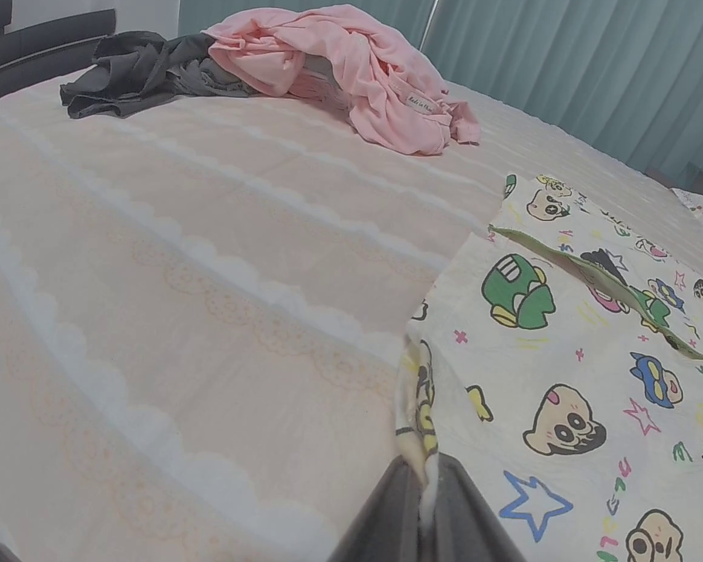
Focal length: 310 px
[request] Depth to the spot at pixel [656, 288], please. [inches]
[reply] 8.4 inches
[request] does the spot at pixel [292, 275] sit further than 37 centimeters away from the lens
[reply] No
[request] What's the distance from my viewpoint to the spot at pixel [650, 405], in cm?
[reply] 11.6 centimeters
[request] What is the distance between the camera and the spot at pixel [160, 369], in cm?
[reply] 11.3 centimeters
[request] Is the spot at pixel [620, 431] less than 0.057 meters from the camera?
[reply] No
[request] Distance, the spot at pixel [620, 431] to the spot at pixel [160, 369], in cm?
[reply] 19.8 centimeters
